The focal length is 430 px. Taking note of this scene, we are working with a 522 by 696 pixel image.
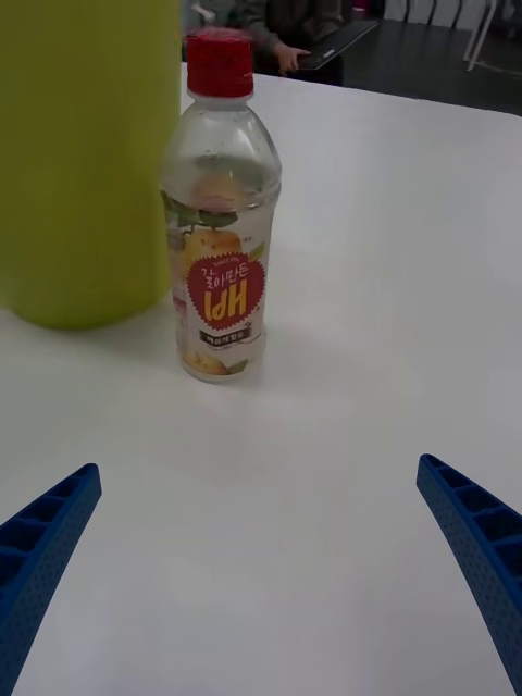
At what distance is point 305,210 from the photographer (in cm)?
49.5

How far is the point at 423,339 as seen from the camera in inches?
13.94

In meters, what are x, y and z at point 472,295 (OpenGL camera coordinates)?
(0.201, 0.052, -0.395)

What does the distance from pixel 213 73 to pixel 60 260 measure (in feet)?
0.56

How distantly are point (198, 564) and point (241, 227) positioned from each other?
0.593 ft

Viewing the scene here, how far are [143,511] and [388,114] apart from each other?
0.76 meters

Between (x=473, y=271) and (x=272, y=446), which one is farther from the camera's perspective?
(x=473, y=271)

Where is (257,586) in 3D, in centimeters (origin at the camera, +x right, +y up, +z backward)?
(0.0, -12.3, -22.1)

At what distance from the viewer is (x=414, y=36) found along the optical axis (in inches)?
177.93

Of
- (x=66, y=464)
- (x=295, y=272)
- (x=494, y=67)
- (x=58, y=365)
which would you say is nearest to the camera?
(x=66, y=464)

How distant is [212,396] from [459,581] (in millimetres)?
186

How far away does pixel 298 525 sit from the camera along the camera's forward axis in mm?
245

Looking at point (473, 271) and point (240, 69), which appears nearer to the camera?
point (240, 69)

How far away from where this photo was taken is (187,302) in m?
0.27

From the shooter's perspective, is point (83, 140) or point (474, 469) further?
point (474, 469)

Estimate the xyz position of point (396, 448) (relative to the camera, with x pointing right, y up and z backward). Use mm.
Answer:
(93, -64, -282)

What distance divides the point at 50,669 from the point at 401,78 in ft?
13.40

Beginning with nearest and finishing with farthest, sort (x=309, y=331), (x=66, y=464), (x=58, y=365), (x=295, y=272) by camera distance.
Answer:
(x=66, y=464) < (x=58, y=365) < (x=309, y=331) < (x=295, y=272)

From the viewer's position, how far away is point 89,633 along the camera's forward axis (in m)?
0.20

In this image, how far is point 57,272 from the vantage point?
0.30 metres

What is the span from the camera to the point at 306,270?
0.41 metres

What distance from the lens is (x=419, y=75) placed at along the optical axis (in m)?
3.44

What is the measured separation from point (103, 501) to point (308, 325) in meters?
0.21
